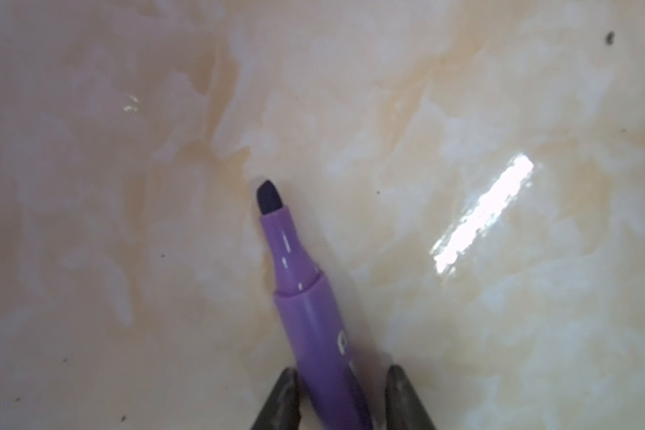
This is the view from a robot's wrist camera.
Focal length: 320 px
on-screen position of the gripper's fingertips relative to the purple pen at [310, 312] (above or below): below
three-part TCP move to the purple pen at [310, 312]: left by 0 inches, up by 1 inch and forward by 0 inches
